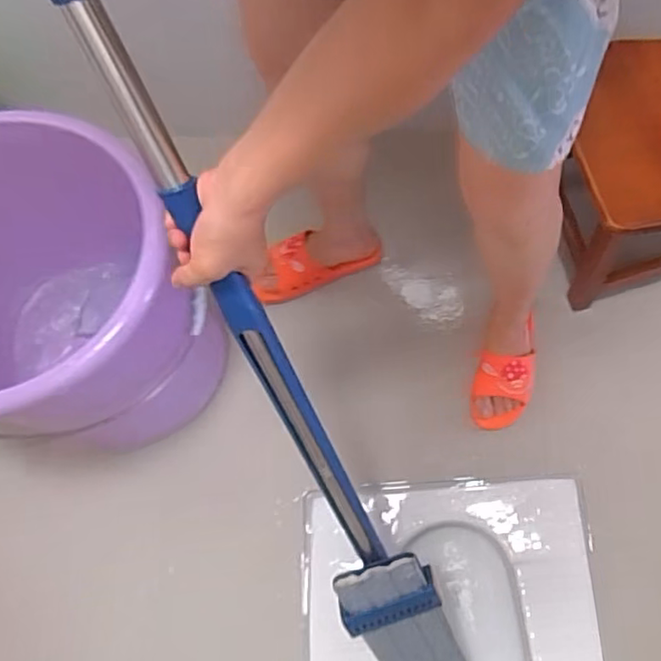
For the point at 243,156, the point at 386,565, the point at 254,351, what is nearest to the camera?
the point at 243,156

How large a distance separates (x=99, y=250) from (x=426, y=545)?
75.0cm

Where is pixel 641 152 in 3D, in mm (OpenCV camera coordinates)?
(448, -257, 823)

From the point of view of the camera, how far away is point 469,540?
0.980 m

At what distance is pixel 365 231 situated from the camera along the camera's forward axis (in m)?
1.136

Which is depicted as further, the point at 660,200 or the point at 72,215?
the point at 72,215

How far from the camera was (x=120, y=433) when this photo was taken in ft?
3.289

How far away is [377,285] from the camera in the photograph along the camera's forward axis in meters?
1.259

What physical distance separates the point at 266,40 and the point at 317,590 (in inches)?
29.32

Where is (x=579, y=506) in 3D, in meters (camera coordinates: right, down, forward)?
(0.402, 0.284, 0.911)

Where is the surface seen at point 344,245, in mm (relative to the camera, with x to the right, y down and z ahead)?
(36, -149, 1133)

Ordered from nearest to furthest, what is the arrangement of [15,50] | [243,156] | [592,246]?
[243,156] < [592,246] < [15,50]

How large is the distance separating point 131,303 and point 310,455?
0.264 m

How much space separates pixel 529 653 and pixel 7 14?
1.223 meters

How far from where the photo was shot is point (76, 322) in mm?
1083

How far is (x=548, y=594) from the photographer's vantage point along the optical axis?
879 millimetres

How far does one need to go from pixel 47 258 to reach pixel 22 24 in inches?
13.56

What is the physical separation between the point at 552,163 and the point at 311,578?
0.699 m

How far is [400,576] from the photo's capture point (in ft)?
2.495

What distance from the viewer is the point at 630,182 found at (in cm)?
79.2

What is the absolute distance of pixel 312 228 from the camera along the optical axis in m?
1.124

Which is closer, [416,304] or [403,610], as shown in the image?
[403,610]

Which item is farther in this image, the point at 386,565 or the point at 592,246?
the point at 592,246
